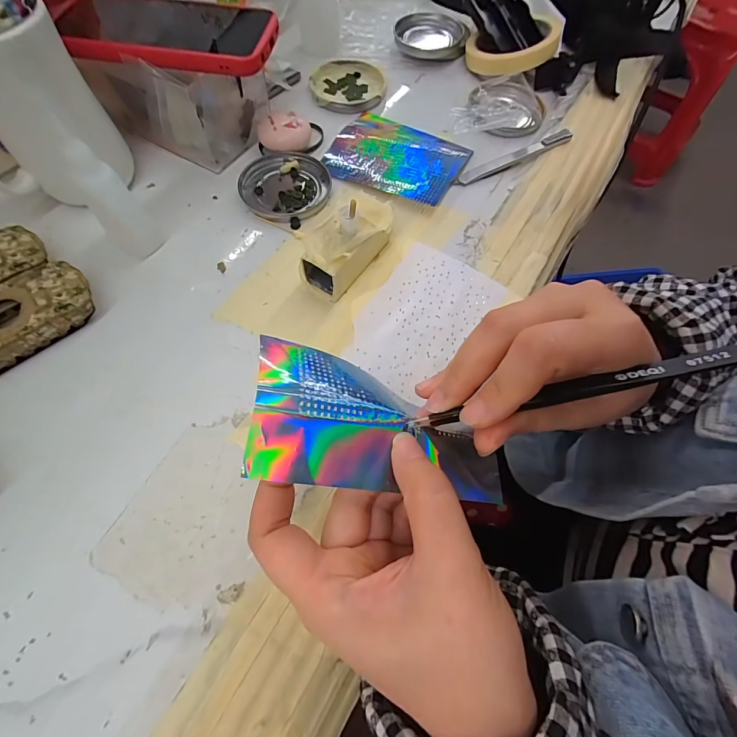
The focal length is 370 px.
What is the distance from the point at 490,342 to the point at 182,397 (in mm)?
200

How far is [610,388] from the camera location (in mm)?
147

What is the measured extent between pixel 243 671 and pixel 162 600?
0.06 metres

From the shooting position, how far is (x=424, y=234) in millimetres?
313

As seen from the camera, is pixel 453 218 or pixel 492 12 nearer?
pixel 453 218

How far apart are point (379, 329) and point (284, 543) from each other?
0.16 meters

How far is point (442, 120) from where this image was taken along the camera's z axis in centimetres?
40.3

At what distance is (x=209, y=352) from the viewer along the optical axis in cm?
25.9

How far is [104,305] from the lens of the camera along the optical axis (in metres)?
0.27

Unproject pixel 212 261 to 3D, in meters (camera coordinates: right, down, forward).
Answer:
(-0.125, -0.086, 0.295)

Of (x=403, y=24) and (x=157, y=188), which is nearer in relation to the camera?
(x=157, y=188)

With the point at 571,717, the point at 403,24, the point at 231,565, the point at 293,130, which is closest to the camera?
the point at 571,717

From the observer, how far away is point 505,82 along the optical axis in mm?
390

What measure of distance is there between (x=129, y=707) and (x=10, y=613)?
8.1 centimetres

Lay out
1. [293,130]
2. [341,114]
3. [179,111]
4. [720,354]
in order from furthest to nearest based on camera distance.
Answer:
[341,114] > [293,130] > [179,111] > [720,354]

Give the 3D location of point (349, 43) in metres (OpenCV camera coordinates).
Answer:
(-0.023, -0.395, 0.446)

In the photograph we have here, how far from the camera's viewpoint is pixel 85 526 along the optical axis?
0.21m

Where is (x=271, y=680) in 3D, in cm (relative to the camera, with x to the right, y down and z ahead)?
(-4.7, 15.2, 17.8)

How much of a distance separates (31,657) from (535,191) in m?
0.47

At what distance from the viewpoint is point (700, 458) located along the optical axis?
201 mm

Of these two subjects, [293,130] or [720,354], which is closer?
[720,354]

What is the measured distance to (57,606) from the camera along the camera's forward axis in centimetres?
19.4

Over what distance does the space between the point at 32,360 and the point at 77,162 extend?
5.27 inches
